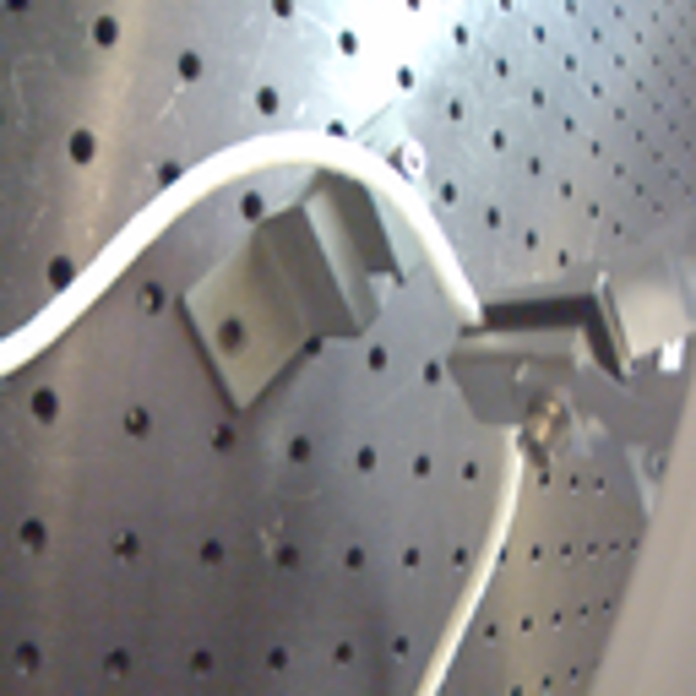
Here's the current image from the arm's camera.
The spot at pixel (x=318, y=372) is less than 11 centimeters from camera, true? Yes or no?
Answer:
no
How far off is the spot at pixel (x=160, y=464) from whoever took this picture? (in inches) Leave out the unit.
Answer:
5.6
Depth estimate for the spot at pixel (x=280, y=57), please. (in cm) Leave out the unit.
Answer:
16.0
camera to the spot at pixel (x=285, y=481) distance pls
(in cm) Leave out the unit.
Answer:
16.3
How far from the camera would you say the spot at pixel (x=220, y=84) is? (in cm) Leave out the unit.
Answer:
14.9
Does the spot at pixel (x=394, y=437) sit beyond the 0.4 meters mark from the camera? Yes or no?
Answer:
no
